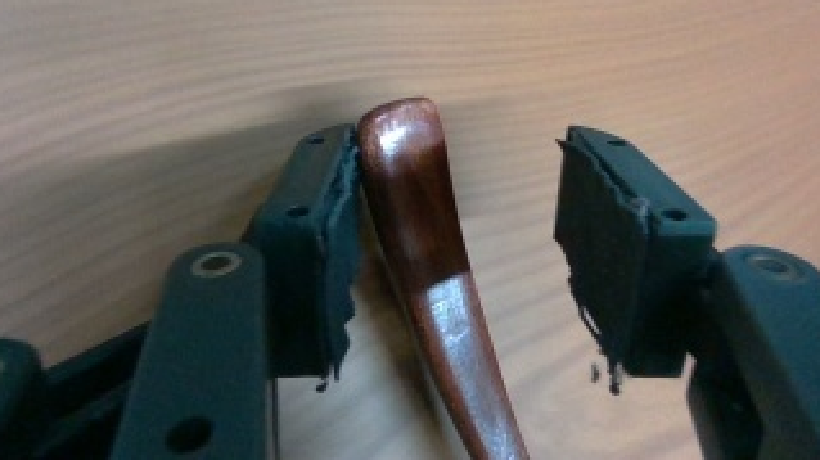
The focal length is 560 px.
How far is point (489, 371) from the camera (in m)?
0.094
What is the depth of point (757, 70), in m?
0.194
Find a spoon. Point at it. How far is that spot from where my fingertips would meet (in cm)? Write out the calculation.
Where the fingertips would meet: at (458, 164), depth ≈ 11.2 cm
Spoon: at (430, 258), depth ≈ 9.1 cm
Ahead = object depth − fingertip depth = 9.1 − 11.2 = -2.1 cm
Right of the fingertips ≈ -0.6 cm
Down from the fingertips ≈ 1.5 cm
Straight-line distance = √(ahead² + right² + down²) = √((-2.1)² + (-0.6)² + 1.5²) = 2.6 cm
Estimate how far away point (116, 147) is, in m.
0.089
